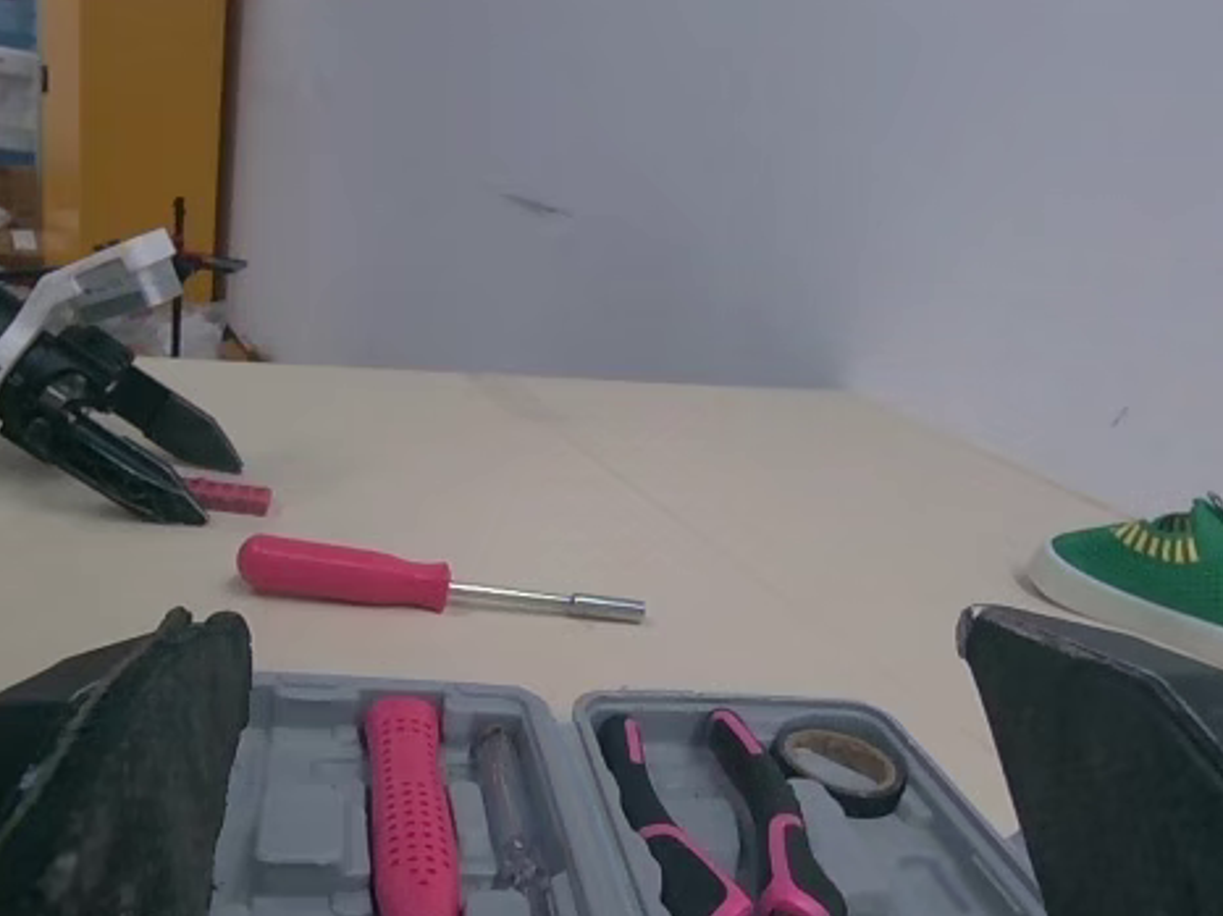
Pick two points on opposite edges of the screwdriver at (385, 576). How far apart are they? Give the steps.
Real size ~ 17.4 cm
Endpoints: (237, 562), (642, 601)
Size in pixels = sqrt((642 - 237)**2 + (601 - 562)**2) = 407 px
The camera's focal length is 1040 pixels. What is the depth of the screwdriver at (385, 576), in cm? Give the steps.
Distance = focal length * real size / size in pixels = 1040 * 17.4 / 407 = 44.5 cm
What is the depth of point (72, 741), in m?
0.07
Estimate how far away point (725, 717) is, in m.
0.35
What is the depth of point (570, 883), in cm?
26.7
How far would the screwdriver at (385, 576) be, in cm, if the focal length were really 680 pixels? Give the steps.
Distance = focal length * real size / size in pixels = 680 * 17.4 / 407 = 29.1 cm
